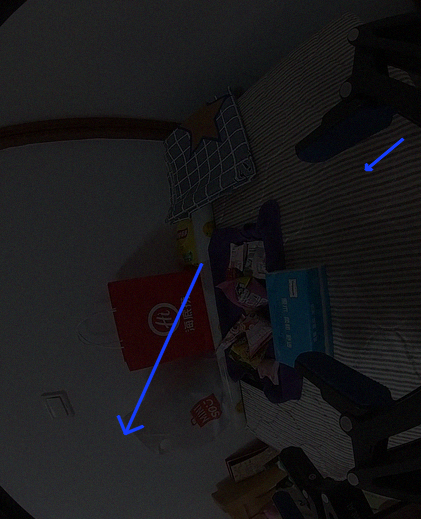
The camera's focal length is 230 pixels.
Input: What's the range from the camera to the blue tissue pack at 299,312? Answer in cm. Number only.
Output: 29.5
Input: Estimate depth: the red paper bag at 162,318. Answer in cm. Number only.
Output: 54.9
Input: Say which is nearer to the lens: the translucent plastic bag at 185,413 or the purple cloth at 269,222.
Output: purple cloth
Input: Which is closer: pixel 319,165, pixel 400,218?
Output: pixel 400,218
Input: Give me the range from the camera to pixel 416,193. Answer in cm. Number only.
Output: 17.8
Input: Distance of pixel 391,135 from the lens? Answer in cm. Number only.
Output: 18.8
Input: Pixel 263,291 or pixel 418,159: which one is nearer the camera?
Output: pixel 418,159
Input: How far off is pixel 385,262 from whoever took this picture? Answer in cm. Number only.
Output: 22.7
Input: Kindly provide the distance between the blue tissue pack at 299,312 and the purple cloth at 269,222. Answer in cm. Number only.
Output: 16.5
